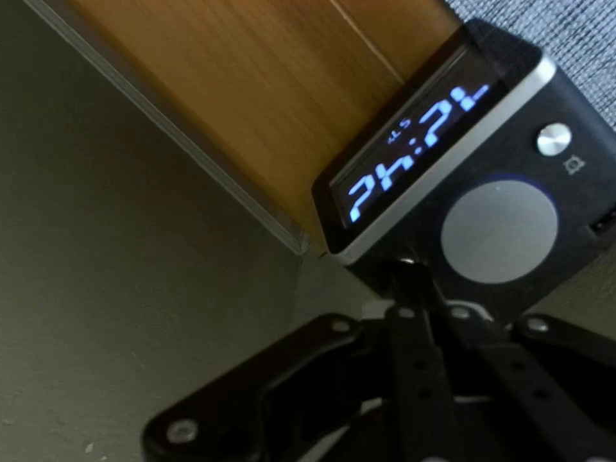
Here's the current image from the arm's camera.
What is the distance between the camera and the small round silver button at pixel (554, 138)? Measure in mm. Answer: About 150 millimetres.
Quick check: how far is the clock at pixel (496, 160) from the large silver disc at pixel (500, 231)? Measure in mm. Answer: About 25 millimetres.
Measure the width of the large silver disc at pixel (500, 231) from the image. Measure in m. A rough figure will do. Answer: About 0.04 metres.
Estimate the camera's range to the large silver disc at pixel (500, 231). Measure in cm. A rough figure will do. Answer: About 16 centimetres.
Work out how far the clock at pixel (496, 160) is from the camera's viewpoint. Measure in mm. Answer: About 155 millimetres.
